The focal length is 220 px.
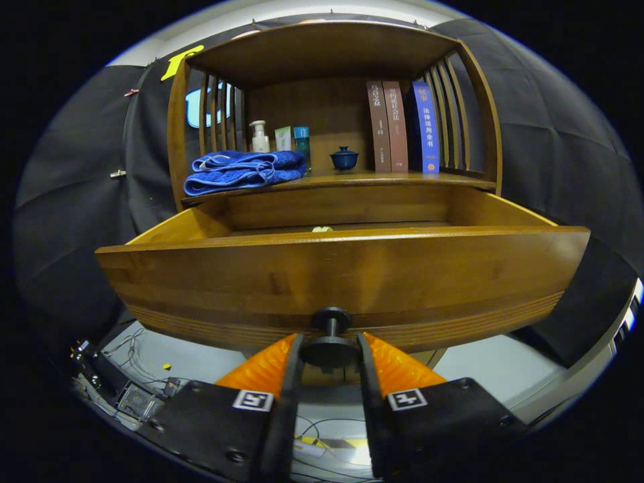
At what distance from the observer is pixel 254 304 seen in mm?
151

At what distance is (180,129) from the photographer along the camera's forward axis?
0.935 ft

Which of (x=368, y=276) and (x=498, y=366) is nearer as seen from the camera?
(x=368, y=276)

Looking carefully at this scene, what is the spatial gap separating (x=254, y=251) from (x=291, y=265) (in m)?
0.03

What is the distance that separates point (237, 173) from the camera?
300mm

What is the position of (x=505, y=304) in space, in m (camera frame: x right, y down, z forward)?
(0.160, 0.062, 0.134)

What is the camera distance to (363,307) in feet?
0.47

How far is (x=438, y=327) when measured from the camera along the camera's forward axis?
0.474 feet

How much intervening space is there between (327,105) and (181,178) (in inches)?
18.30

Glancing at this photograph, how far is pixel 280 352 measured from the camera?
109mm

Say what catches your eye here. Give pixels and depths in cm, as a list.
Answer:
- drawer [342,275]: 13.5 cm
- blue towel [243,170]: 30.3 cm
- lidded cup [344,159]: 49.1 cm
- countertop [367,180]: 28.6 cm

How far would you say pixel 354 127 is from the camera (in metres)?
0.55

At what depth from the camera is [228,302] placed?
15.4cm

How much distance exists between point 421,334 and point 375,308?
0.05m

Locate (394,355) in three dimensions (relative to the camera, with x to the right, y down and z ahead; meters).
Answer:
(0.039, 0.071, 0.100)

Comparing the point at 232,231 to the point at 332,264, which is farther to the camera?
the point at 232,231

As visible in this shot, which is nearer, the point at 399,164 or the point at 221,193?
the point at 221,193

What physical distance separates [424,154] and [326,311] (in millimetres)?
440
